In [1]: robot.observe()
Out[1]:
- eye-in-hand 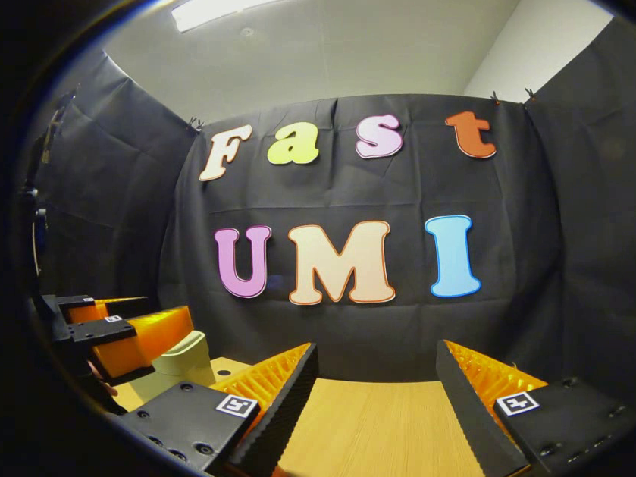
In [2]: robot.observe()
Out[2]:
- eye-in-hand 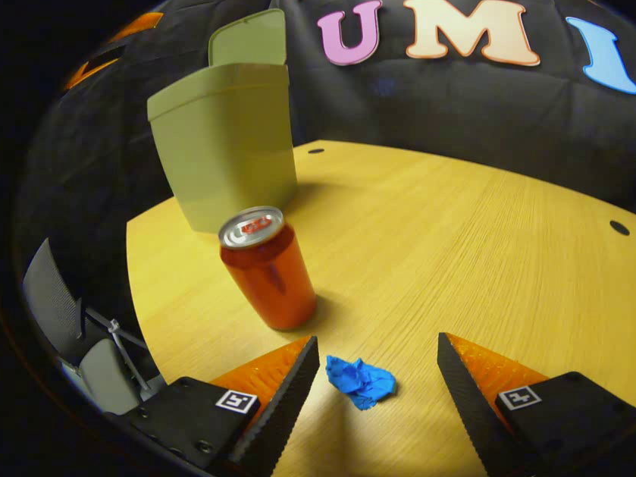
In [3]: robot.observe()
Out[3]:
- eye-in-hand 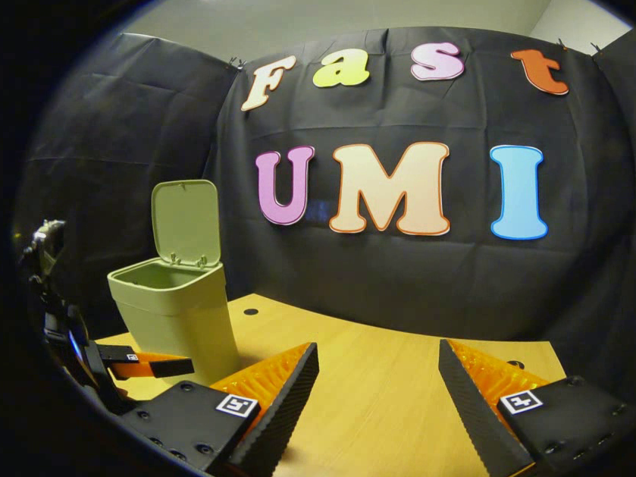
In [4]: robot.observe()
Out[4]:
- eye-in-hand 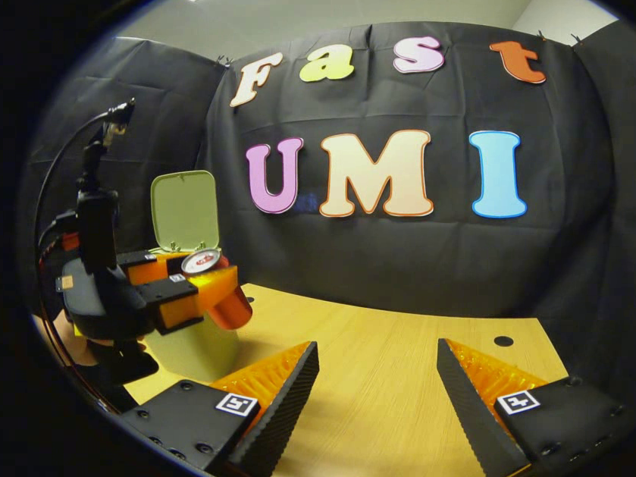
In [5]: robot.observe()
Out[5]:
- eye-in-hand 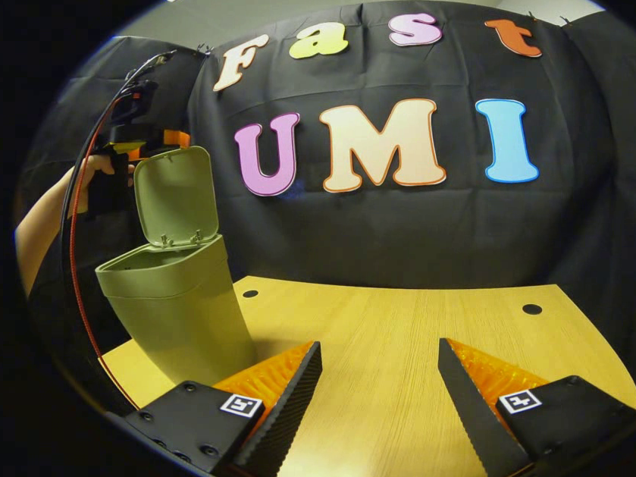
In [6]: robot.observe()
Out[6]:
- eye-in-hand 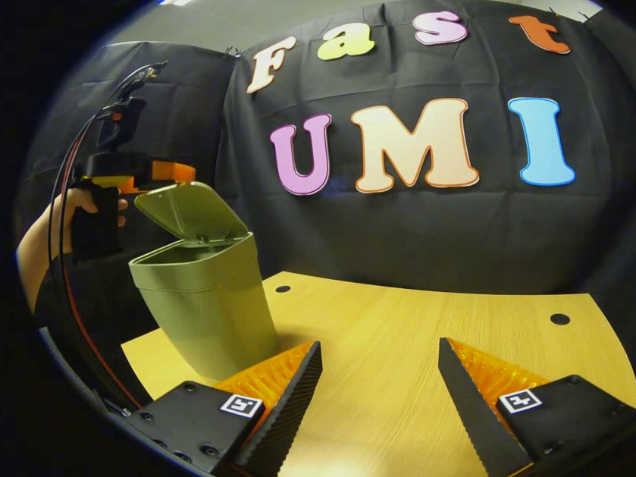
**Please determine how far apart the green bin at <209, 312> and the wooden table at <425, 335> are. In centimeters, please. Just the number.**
43.6

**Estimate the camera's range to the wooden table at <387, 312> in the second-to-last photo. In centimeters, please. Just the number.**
58.3

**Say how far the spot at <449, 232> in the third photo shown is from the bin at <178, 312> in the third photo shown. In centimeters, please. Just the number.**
63.2

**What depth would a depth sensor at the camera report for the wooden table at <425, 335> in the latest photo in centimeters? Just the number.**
47.0

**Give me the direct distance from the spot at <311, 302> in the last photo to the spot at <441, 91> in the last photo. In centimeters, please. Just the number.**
79.8

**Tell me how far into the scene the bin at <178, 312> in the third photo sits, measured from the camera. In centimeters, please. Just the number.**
31.5

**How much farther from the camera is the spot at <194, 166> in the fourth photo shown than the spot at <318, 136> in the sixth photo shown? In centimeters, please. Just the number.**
39.5

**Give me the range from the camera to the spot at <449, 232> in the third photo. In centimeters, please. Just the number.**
58.2

